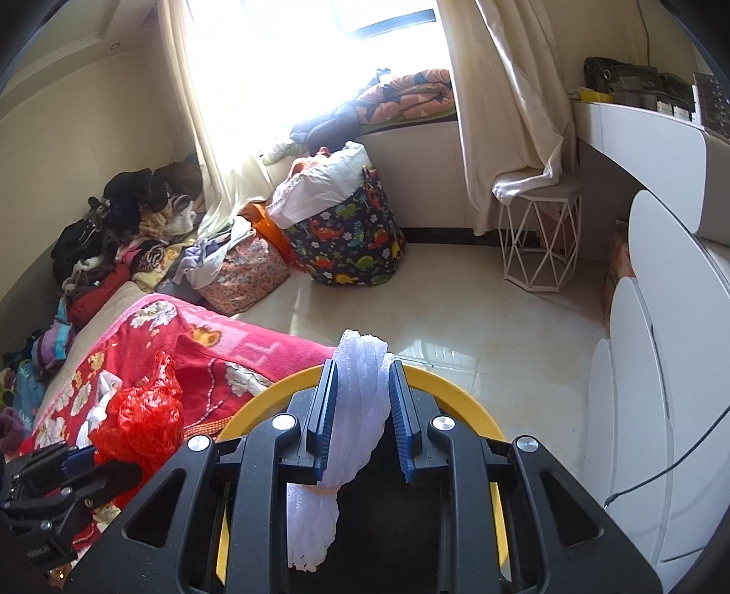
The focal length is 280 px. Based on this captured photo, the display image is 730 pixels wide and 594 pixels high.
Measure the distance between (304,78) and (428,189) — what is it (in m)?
1.237

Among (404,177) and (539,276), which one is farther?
(404,177)

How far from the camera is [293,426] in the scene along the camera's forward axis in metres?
0.077

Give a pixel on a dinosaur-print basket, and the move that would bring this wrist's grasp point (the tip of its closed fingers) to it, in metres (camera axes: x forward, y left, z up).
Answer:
(351, 238), offset (1.037, 0.050, 0.298)

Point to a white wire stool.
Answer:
(539, 241)

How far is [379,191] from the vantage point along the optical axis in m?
1.221

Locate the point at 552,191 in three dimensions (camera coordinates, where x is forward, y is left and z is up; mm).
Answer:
(723, -628, 362)

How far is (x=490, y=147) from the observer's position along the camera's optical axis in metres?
0.887

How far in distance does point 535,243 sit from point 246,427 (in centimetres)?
140.0

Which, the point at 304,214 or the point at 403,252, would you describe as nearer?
the point at 304,214

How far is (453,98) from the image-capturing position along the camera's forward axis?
36.44 inches

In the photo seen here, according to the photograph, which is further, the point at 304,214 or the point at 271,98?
the point at 271,98

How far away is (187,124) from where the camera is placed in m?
1.396

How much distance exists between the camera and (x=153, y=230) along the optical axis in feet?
4.516

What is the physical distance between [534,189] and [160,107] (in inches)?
124.33

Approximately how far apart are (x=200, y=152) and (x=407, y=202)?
1506 millimetres

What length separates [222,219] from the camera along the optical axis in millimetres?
1545

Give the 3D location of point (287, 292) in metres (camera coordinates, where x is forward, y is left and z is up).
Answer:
(1.523, 0.420, 0.043)

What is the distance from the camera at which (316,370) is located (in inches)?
11.09
